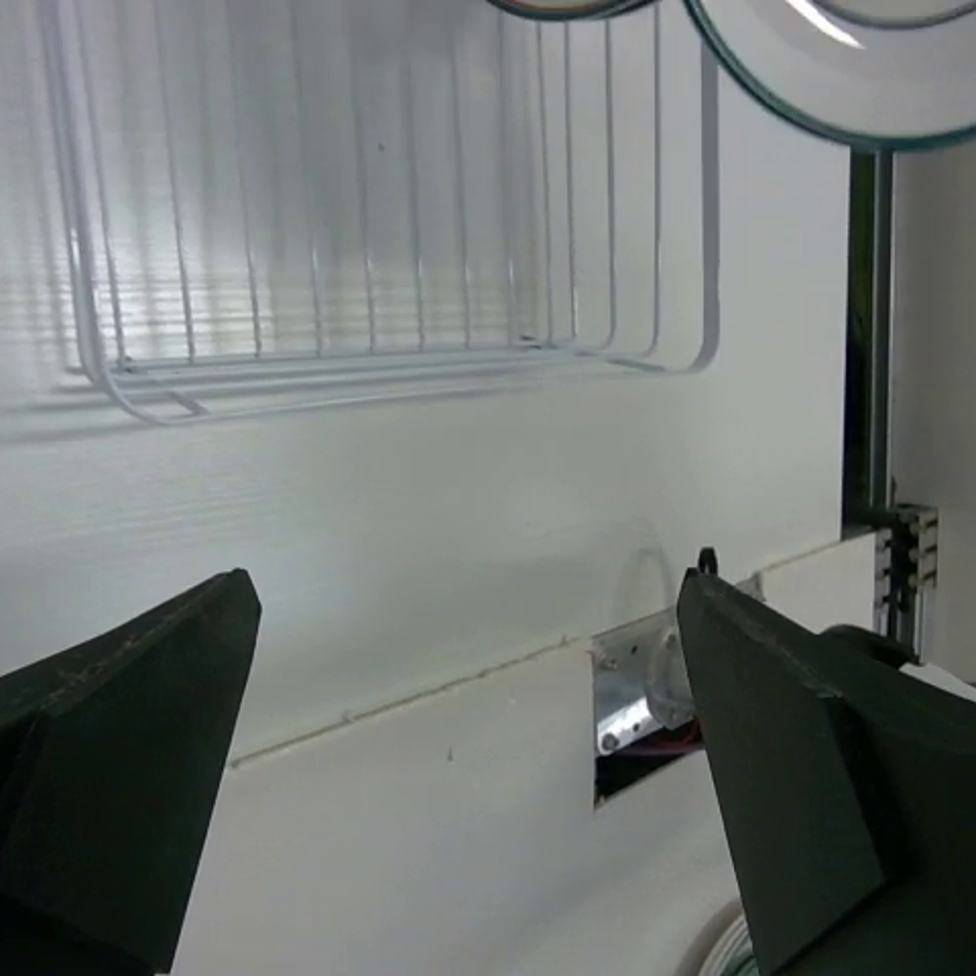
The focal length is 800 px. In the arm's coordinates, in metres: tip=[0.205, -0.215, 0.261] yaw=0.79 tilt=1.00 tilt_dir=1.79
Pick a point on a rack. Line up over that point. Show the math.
Rack: pixel (371, 224)
Spot straight below the gripper: (98, 496)
Offset right in the picture ≈ 0.135 m
Offset up in the picture ≈ 0.135 m
Picture right, in the arm's axes = (cos(yaw), sin(yaw)) = (cos(0.79), sin(0.79)) = (0.704, 0.710)
Picture up, in the arm's axes = (-sin(yaw), cos(yaw)) = (-0.710, 0.704)
Move = offset right × picture right + offset up × picture up = 0.135 × (0.704, 0.710) + 0.135 × (-0.710, 0.704) = (-0.001, 0.191) m
Goal = tip + move = (0.205, -0.215) + (-0.001, 0.191) = (0.204, -0.024) m
Length of the move = √((-0.001)² + 0.191²) = 0.191 m
Lined up to begin with (within 0.02 m)? 0.191 ≥ 0.02, so no
